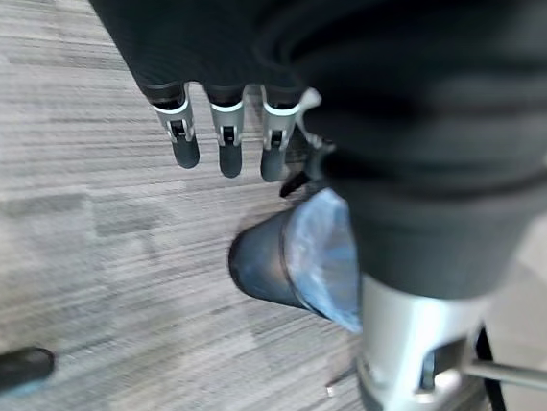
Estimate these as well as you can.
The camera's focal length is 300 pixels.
- please estimate depth for the spot at pixel (156, 304)
Roughly is fine. Spell it out.
- Five hundred thirty-three millimetres
- Estimate the distance between the camera and the spot at pixel (425, 234). Roughly is fine. Spell it out.
- Fifty-five millimetres
- Calculate the distance from the spot at pixel (425, 234) to the spot at pixel (7, 387). Roughly is fine. Spell it out.
- Six hundred six millimetres
